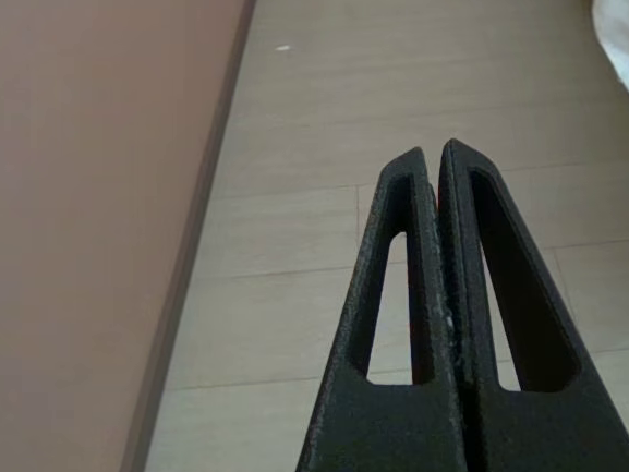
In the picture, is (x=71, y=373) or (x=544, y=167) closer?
(x=71, y=373)

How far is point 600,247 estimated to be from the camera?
1.024m

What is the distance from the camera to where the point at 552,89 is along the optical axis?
1341 mm

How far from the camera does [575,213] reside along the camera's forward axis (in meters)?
1.086

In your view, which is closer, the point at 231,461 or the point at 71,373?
the point at 71,373

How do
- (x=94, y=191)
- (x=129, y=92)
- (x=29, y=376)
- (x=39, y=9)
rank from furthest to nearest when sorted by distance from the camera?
(x=129, y=92)
(x=94, y=191)
(x=39, y=9)
(x=29, y=376)

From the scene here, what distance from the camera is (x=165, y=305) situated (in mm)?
1039

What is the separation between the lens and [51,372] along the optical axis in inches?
28.68

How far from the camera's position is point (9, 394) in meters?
0.652

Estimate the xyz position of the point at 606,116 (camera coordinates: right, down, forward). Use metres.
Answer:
(0.545, -0.222, 1.249)

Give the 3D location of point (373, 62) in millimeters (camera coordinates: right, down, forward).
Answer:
(136, -382, 1527)

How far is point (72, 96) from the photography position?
812 mm

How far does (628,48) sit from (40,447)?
0.659m

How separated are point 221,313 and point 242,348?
79 millimetres

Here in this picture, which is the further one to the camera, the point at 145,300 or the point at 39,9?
the point at 145,300

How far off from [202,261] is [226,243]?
0.050 metres

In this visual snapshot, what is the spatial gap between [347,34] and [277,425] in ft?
3.372

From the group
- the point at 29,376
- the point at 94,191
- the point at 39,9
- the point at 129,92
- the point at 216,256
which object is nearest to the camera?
the point at 29,376

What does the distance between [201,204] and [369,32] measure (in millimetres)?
666

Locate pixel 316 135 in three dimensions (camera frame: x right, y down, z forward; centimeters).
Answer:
(1.0, -19.5, 135.7)

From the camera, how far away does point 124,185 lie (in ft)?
3.086

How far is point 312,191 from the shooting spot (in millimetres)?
1239

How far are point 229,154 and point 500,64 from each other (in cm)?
59.5
